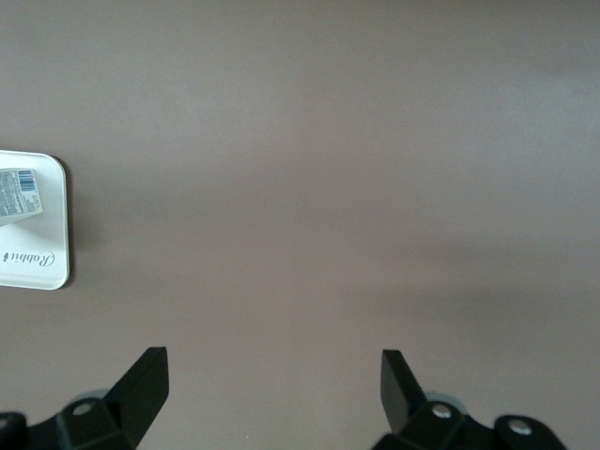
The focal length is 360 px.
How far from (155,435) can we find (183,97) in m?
0.583

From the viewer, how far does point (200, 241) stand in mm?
574

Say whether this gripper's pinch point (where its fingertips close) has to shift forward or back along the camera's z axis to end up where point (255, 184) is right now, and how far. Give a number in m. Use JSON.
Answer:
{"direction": "forward", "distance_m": 0.388}

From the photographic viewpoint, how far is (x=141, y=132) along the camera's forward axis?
547 mm

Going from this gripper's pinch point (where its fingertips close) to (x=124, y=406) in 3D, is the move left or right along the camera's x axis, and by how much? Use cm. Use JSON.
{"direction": "left", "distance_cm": 4.6}

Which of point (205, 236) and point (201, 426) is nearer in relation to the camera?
point (205, 236)

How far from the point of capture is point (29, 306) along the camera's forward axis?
0.611 meters

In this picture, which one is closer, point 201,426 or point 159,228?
point 159,228

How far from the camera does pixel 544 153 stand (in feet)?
1.709

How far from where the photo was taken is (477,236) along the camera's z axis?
1.799 feet

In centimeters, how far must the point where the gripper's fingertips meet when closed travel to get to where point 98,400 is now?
7.4

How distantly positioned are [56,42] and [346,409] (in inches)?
28.84

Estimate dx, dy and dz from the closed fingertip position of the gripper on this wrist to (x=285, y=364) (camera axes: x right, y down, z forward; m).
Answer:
(-0.018, 0.171, 0.441)

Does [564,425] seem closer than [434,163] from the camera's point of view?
No

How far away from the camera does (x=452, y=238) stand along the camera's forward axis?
551 millimetres

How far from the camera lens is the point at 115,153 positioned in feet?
1.821

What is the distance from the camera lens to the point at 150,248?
1.904 ft

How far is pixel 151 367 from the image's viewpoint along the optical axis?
0.437 ft

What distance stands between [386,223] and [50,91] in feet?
1.795

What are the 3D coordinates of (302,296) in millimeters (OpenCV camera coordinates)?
(0, 112, 582)

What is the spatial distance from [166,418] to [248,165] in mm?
470

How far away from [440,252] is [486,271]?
0.078 meters

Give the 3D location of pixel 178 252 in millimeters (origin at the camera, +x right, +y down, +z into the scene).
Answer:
(-198, 42, 579)

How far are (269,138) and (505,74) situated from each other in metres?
0.346

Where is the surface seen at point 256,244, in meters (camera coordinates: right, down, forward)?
(-0.072, 0.028, 0.570)
